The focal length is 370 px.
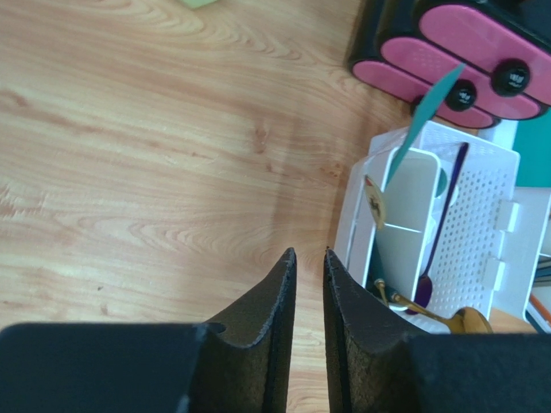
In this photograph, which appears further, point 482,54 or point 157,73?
point 157,73

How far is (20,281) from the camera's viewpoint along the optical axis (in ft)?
1.137

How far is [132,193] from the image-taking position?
366 millimetres

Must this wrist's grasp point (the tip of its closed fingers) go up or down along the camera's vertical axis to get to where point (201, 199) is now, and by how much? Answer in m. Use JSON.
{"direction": "up", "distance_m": 0.028}

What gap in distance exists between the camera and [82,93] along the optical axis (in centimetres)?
35.4

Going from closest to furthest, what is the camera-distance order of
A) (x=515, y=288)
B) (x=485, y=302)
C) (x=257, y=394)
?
(x=257, y=394) → (x=515, y=288) → (x=485, y=302)

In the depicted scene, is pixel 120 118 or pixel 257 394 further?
pixel 120 118

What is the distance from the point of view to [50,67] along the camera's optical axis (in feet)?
1.140

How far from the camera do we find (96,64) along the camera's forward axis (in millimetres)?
356

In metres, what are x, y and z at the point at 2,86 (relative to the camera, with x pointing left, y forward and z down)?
(0.231, 0.340, -0.102)

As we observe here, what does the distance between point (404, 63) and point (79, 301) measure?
37.6cm

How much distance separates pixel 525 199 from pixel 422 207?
0.139 meters

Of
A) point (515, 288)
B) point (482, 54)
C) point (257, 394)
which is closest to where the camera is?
point (257, 394)

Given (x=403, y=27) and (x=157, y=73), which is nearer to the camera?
(x=403, y=27)

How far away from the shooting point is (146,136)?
0.368 metres

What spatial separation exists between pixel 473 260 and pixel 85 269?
39.9 cm

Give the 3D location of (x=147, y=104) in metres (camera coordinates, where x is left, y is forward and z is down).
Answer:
(0.120, 0.368, -0.097)

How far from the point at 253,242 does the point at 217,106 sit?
14.4 centimetres

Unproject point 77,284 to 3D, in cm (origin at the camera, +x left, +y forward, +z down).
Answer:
(18.0, 35.7, 7.1)

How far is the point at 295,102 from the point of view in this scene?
0.403 m

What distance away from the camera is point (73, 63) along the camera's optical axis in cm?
35.2

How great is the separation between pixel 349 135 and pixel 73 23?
11.23 inches

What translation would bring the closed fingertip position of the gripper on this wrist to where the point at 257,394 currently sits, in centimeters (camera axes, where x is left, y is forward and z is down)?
(1.7, -9.2, 0.8)

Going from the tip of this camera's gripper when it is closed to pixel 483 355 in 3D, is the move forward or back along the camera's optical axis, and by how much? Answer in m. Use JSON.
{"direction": "back", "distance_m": 0.118}

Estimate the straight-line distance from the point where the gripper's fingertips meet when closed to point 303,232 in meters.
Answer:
0.262

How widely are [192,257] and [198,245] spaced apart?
0.013 m

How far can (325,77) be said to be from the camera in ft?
1.346
